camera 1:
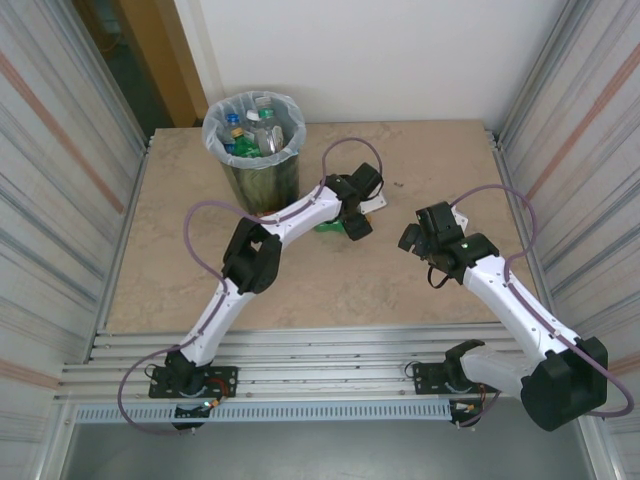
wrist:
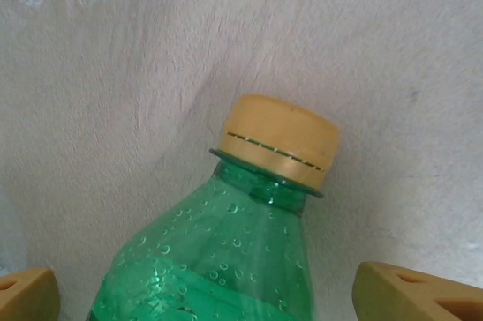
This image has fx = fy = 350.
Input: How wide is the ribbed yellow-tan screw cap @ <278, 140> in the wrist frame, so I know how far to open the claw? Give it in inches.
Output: 0.7 in.
